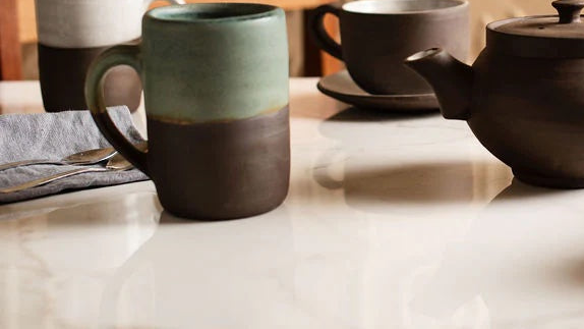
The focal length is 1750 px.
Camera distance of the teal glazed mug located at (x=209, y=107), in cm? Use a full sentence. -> The teal glazed mug located at (x=209, y=107) sits 104.2 centimeters from the camera.
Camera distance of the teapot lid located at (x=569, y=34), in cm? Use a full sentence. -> The teapot lid located at (x=569, y=34) sits 108.7 centimeters from the camera.
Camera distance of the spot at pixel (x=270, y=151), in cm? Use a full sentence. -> The spot at pixel (x=270, y=151) sits 106.2 centimeters from the camera.
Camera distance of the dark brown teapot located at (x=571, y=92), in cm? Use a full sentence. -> The dark brown teapot located at (x=571, y=92) sits 107.4 centimeters from the camera.
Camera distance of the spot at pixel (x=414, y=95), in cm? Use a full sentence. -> The spot at pixel (x=414, y=95) sits 133.0 centimeters from the camera.
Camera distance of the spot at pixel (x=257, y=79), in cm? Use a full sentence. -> The spot at pixel (x=257, y=79) sits 105.4 centimeters from the camera.
